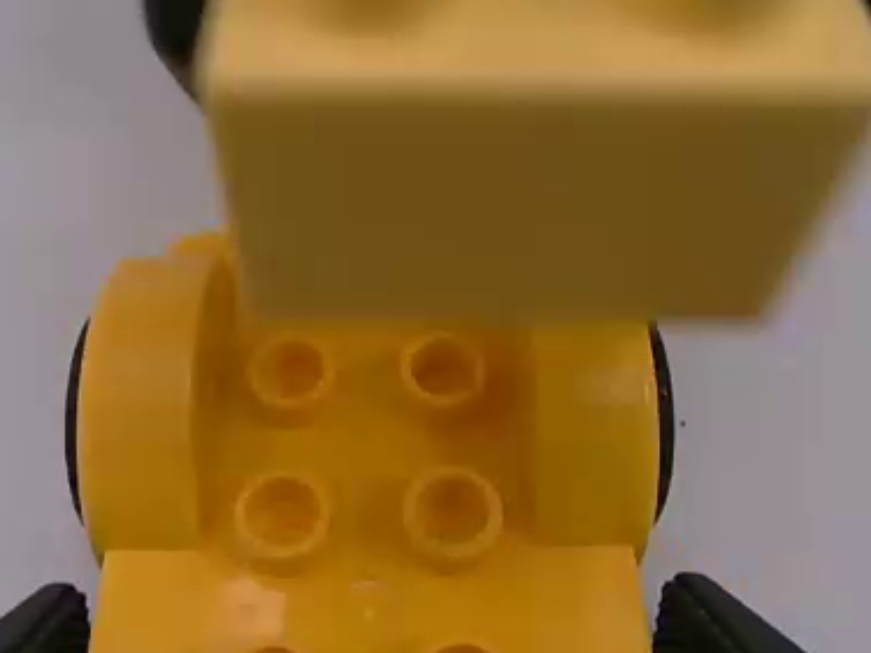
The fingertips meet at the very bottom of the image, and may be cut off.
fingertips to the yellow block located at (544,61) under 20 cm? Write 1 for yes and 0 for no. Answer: 1
